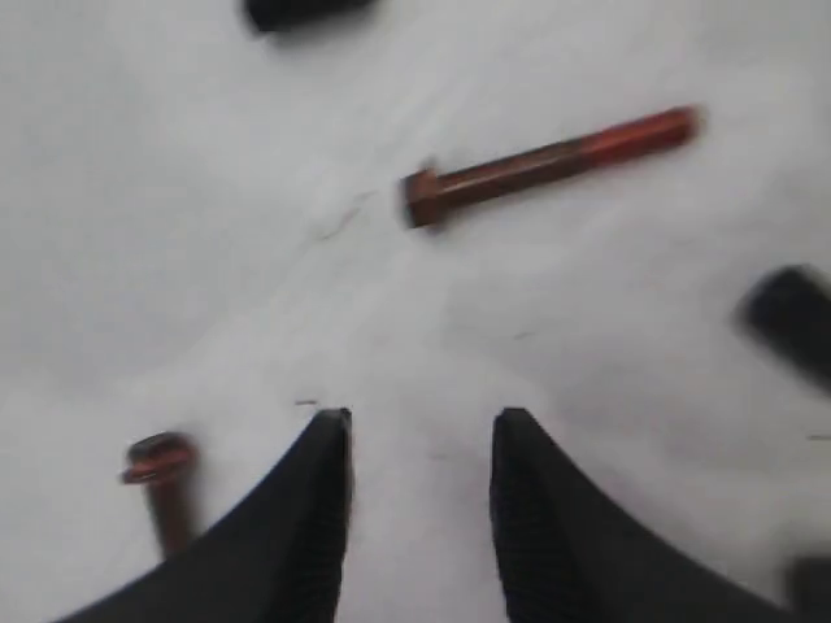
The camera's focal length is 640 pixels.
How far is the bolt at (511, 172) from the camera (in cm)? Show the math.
Real span ~ 8.6 cm
Endpoints: (402, 203), (698, 119)
Apparent span = sqrt((698 - 402)**2 + (203 - 119)**2) = 308 px
Depth = focal length * real span / apparent span = 640 * 8.6 / 308 = 17.9 cm
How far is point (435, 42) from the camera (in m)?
0.20
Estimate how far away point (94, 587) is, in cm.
22.8
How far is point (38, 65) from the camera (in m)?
0.22
